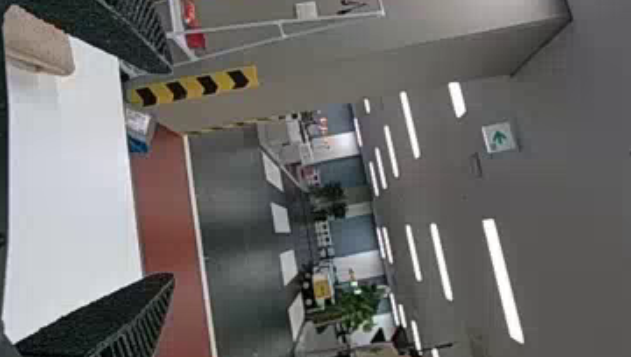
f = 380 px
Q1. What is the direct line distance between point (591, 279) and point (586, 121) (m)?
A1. Roughly 1.06m.

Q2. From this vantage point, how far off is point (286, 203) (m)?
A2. Roughly 9.01m.

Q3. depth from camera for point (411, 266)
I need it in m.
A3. Roughly 9.11m.

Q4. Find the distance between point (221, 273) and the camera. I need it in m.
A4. Roughly 3.51m.

